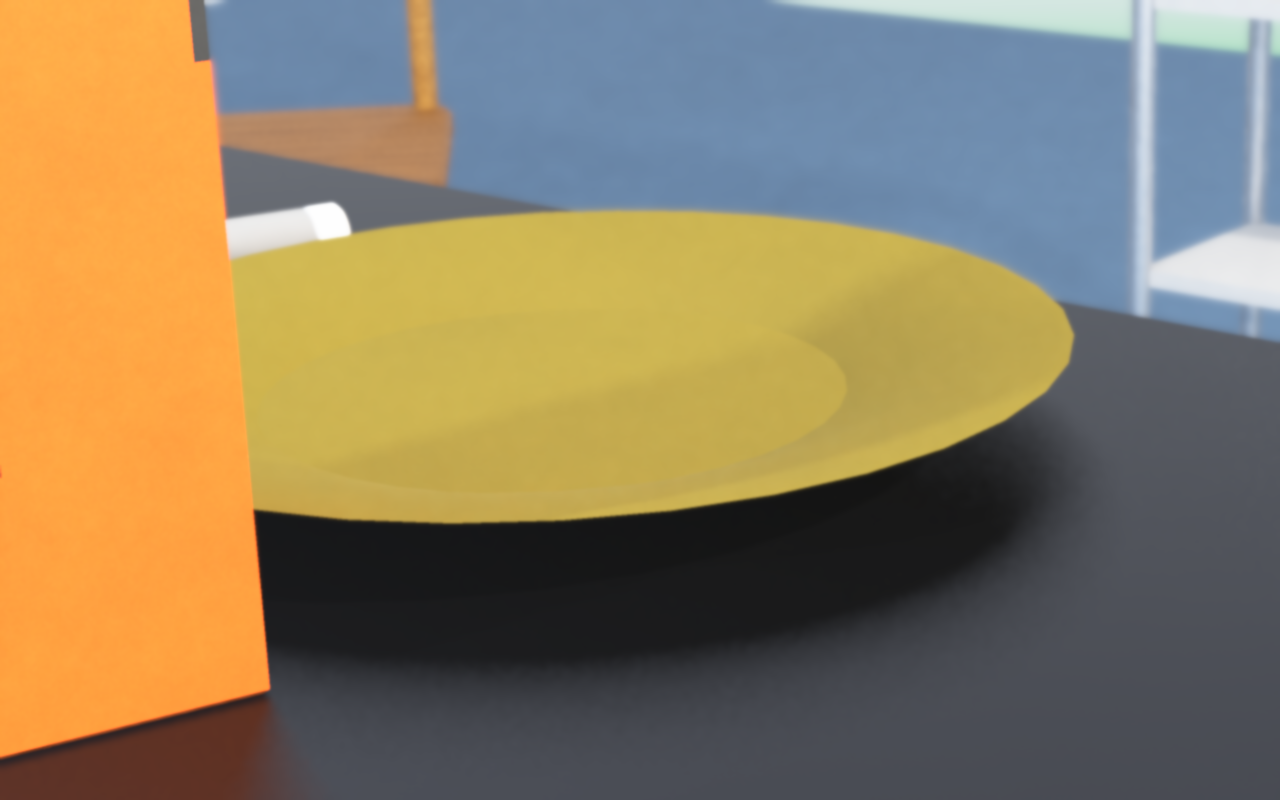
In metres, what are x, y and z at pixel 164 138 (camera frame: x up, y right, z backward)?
(0.038, -0.069, -0.381)

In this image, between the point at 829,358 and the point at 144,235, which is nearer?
the point at 144,235

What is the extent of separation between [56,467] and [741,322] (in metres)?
0.226

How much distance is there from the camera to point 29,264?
376 millimetres

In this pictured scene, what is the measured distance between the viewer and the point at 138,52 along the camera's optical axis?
0.376 metres

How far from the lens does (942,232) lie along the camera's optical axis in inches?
162.74

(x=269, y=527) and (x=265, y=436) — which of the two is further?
(x=265, y=436)

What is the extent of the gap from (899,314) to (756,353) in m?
0.032

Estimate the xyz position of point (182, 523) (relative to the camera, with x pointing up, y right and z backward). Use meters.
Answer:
(-0.019, -0.069, -0.398)

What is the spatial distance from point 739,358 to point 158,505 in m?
0.188

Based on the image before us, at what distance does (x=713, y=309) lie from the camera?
589mm

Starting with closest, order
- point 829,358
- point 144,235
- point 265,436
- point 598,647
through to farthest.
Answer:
1. point 144,235
2. point 598,647
3. point 265,436
4. point 829,358

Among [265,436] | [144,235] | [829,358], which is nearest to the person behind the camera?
[144,235]

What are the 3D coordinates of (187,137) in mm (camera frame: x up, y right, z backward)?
(38, -66, -383)

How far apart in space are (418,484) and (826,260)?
0.143 meters

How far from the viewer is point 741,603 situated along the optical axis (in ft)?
1.442

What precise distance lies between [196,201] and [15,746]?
0.283 ft

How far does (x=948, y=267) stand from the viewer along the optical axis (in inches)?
22.78

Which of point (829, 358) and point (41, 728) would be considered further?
point (829, 358)

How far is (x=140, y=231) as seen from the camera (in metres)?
0.383

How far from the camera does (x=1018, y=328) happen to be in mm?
534

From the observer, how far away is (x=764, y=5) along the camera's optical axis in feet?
20.309

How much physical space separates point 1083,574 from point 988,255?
3585 millimetres
